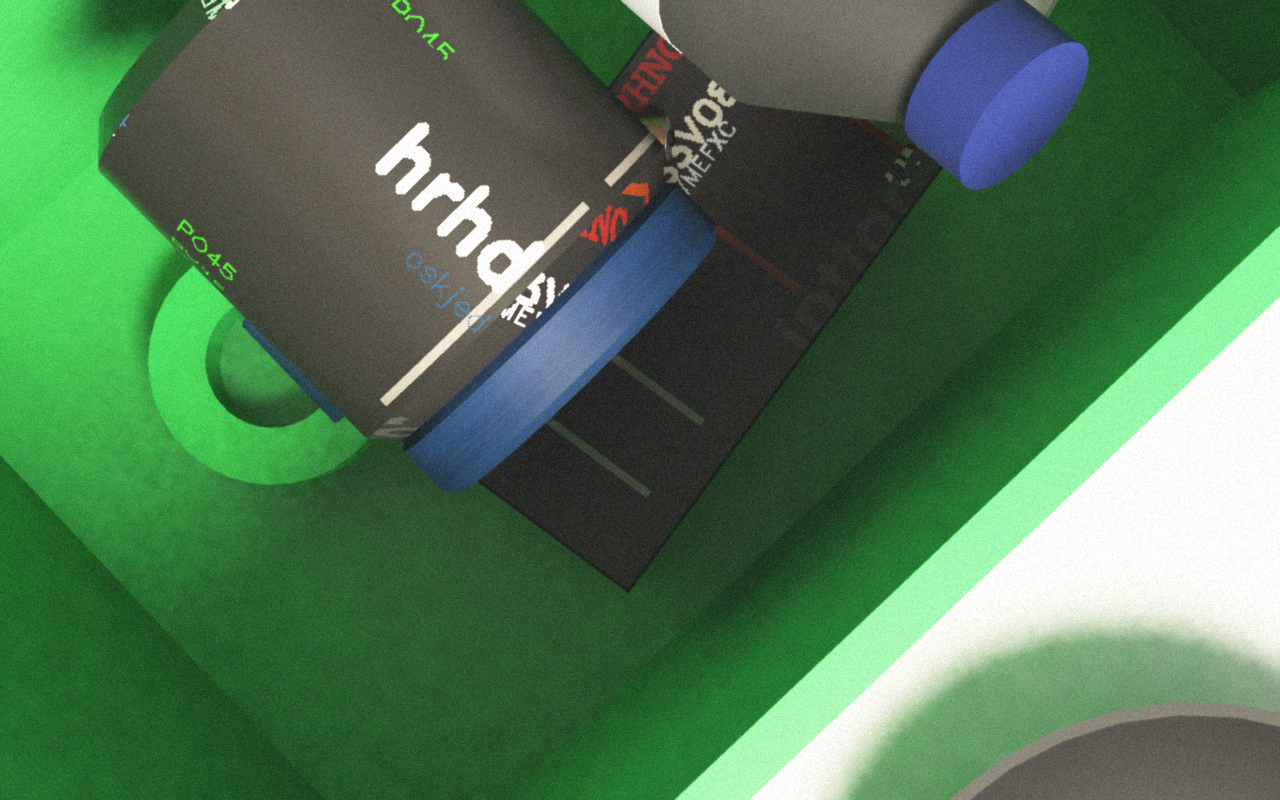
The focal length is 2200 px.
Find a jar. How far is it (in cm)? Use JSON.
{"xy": [407, 206], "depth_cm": 38.8}
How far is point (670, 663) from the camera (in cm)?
49.8
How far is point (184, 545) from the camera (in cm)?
54.4
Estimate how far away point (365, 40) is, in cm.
38.7
